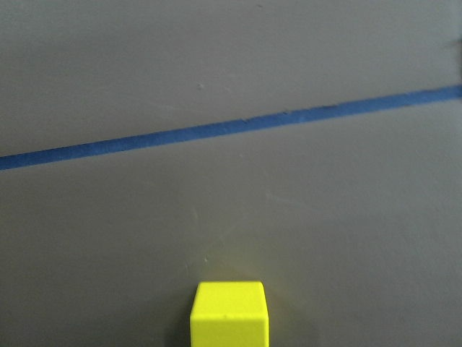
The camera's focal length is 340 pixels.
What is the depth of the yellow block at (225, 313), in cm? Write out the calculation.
Actual size ~ 5.0 cm
Edge pixels: (190, 313), (268, 313)
Size in pixels = 268 - 190 = 78 px
Distance = focal length * actual size / size in pixels = 340 * 5.0 / 78 = 21.8 cm
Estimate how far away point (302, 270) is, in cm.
26.2
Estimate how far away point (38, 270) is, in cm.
26.4
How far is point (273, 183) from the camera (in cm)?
25.6
